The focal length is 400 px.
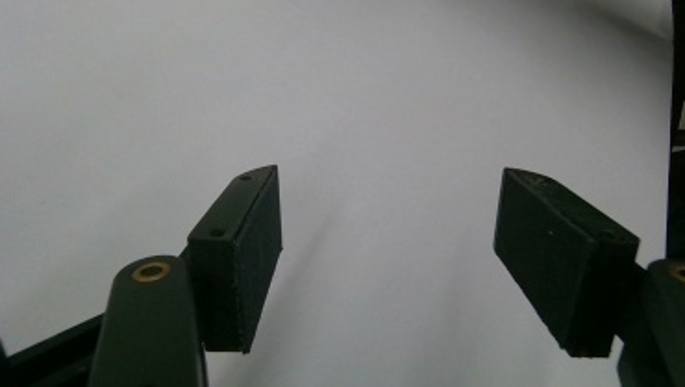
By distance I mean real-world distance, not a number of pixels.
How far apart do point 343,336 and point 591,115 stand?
21.5cm

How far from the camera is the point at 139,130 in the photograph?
16.8 cm

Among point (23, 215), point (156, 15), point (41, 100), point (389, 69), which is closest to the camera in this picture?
point (23, 215)

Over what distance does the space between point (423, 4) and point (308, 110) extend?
4.83 inches

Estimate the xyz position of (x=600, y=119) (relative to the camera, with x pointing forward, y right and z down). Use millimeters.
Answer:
(254, 166, -48)

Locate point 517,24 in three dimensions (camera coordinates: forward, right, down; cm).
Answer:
(27.5, 12.2, -11.7)

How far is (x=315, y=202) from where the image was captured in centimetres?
17.4

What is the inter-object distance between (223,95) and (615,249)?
0.165 meters

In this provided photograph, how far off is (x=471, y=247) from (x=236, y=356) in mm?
111

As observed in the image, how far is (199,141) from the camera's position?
173 millimetres

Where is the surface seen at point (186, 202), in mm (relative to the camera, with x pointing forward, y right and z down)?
(159, -62, 4)

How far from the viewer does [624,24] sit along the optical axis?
0.315m

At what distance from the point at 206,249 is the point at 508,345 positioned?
0.145 meters

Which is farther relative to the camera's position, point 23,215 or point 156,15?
point 156,15

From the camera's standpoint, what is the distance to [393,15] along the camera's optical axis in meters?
0.244

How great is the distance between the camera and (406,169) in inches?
7.68

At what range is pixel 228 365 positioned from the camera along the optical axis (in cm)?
13.8

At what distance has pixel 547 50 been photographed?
271mm

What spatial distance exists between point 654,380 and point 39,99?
0.687 ft

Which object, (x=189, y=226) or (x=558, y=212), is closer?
(x=558, y=212)

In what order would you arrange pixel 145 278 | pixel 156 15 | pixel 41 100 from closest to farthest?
pixel 145 278
pixel 41 100
pixel 156 15

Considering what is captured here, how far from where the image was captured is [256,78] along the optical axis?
19.5 centimetres

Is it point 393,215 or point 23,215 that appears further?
point 393,215
